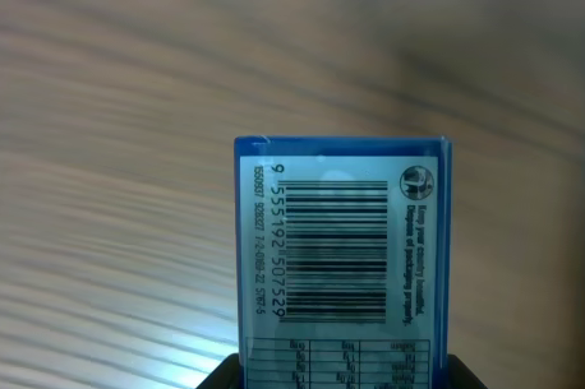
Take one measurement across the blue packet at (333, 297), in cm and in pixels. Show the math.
Physical size ≈ 3.9 cm
Edge pixels: (239, 297), (447, 297)
Apparent size = 447 - 239 = 208 px
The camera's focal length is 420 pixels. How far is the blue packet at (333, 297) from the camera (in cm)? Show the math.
Distance from the camera = focal length × physical size / apparent size = 420 × 3.9 / 208 = 7.9 cm
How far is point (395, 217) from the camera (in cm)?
7.6
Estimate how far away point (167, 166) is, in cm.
20.7
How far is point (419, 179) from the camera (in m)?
0.075
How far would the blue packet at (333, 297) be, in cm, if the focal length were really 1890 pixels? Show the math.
Distance from the camera = focal length × physical size / apparent size = 1890 × 3.9 / 208 = 35.4 cm
